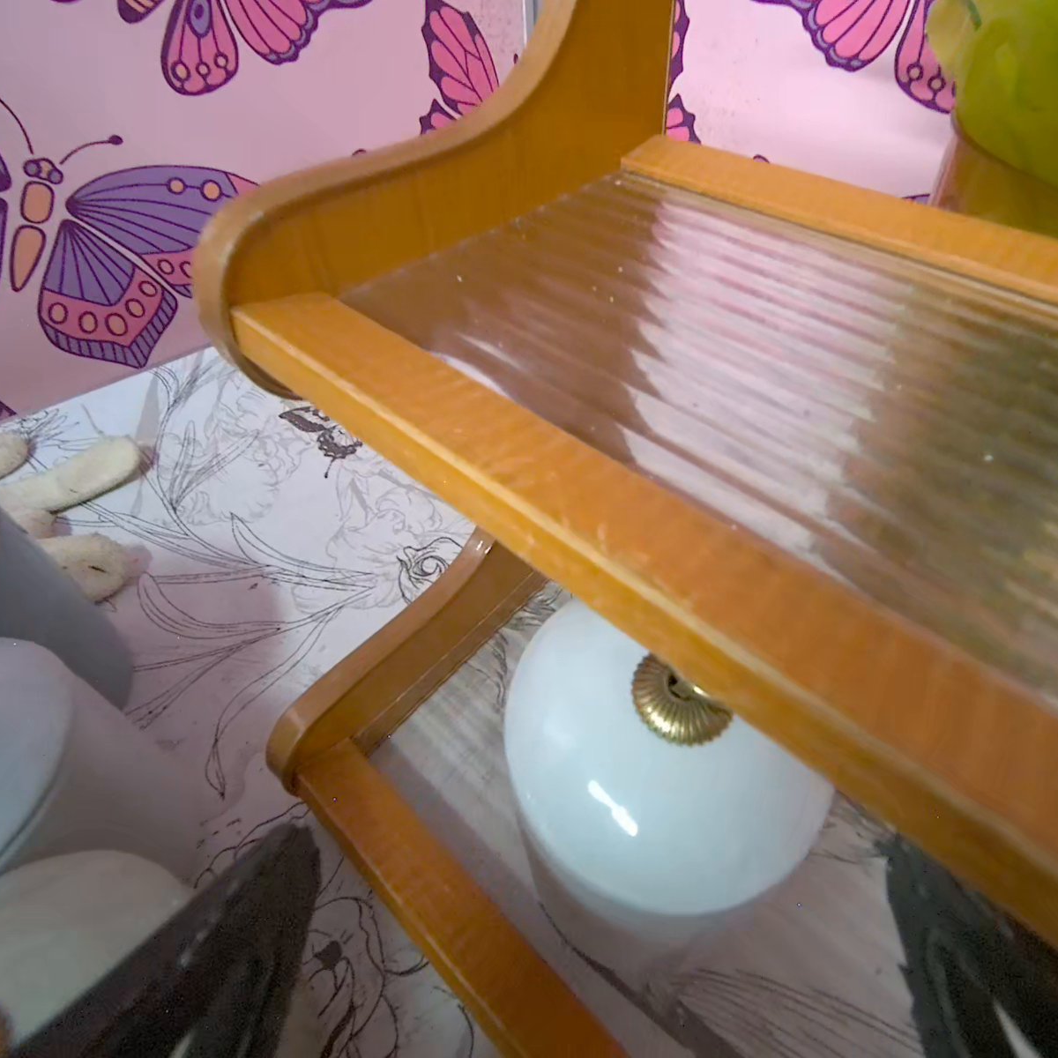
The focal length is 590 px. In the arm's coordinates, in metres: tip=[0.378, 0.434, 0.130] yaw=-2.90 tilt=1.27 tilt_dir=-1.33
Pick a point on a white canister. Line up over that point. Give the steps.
White canister: pixel (668, 809)
Going straight down, the gripper lands at: (596, 1010)
Error right in the picture ≈ 0.013 m
Error up in the picture ≈ 0.016 m
Picture right, in the arm's axes = (cos(yaw), sin(yaw)) = (cos(-2.90), sin(-2.90)) = (-0.971, -0.239)
Picture up, in the arm's axes = (-sin(yaw), cos(yaw)) = (0.239, -0.971)
Move = error right × picture right + error up × picture up = 0.013 × (-0.971, -0.239) + 0.016 × (0.239, -0.971) = (-0.009, -0.019) m
Goal = tip + move = (0.378, 0.434) + (-0.009, -0.019) = (0.369, 0.415) m
Distance to move = √((-0.009)² + (-0.019)²) = 0.021 m
Lined up before moving (within 0.02 m)? 0.021 ≥ 0.02, so no
